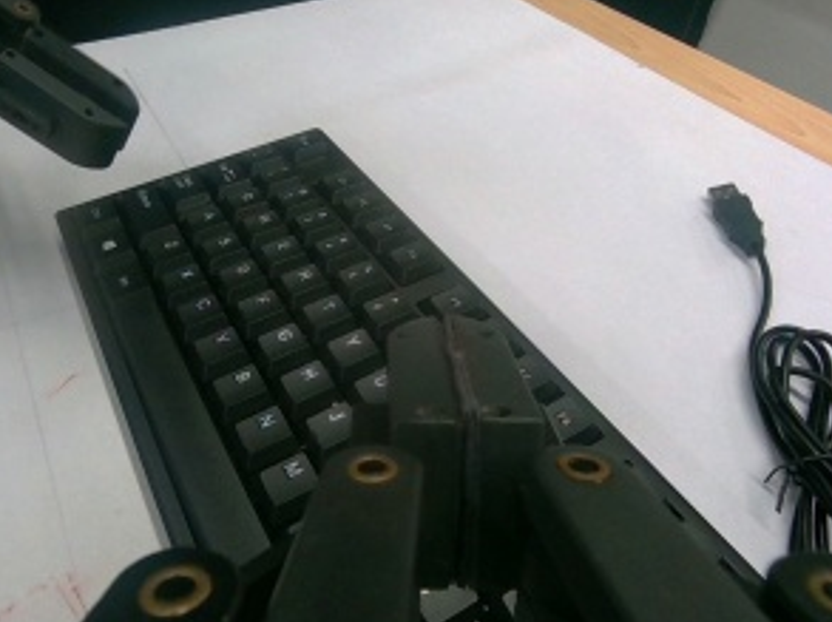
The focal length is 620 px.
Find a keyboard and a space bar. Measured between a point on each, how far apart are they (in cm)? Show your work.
Keyboard: pixel (254, 265), depth: about 23.1 cm
Space bar: pixel (220, 515), depth: about 16.7 cm
Difference in the image plane: about 7.5 cm
Depth difference = 23.1 - 16.7 = 6.4 cm
Distance = sqrt(difference in the image plane^2 + depth difference^2) = sqrt(7.5^2 + 6.4^2) = 9.9 cm
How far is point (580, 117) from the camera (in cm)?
34.6
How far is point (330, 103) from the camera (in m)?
0.351
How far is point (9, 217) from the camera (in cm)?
28.1
